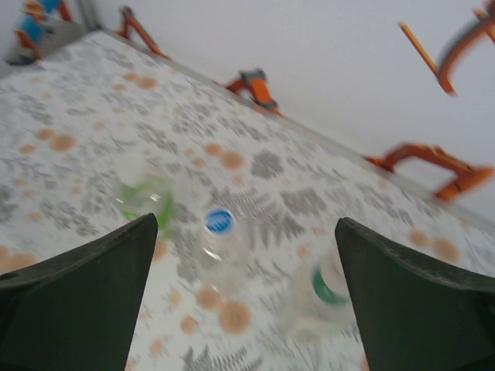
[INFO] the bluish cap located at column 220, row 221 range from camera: 0.276 m
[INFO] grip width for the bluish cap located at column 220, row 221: 0.027 m
